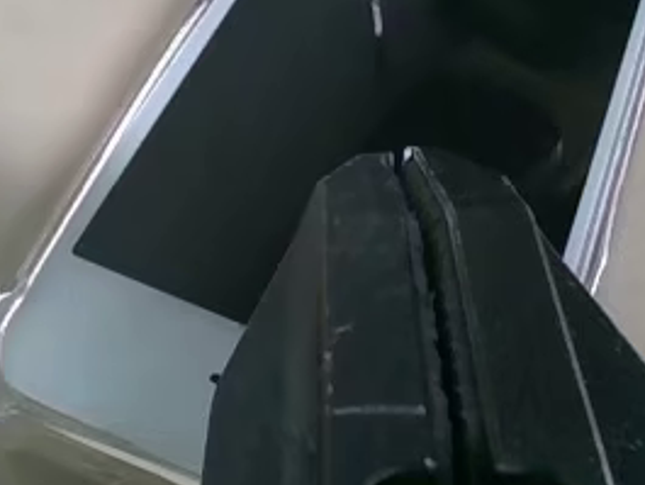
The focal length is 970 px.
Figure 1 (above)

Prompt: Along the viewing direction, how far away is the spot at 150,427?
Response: About 9.9cm.

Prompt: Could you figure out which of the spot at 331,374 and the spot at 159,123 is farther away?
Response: The spot at 159,123.

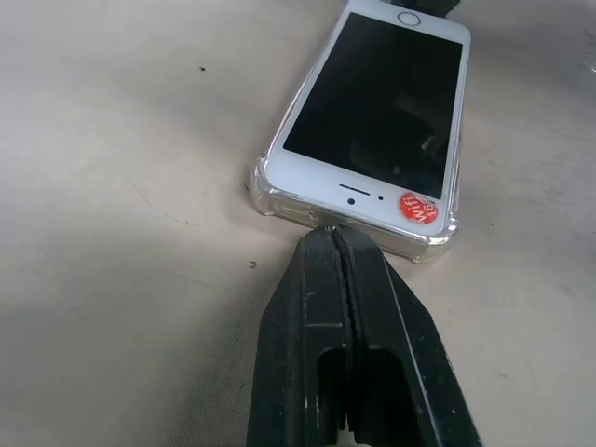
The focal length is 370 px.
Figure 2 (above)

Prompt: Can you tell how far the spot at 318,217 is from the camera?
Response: About 10.5cm.

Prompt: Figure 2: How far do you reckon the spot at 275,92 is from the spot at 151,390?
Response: About 10.4cm.

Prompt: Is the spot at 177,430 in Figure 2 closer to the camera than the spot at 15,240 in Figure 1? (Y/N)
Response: Y.

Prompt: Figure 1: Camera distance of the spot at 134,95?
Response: About 12.0cm.

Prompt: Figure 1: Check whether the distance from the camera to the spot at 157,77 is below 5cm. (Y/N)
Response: N.

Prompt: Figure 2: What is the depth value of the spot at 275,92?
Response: About 13.5cm.

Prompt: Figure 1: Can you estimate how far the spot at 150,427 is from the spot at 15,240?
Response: About 2.8cm.

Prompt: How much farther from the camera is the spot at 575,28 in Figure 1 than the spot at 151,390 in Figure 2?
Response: 4.9cm.

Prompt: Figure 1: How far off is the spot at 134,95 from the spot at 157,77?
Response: About 0.4cm.

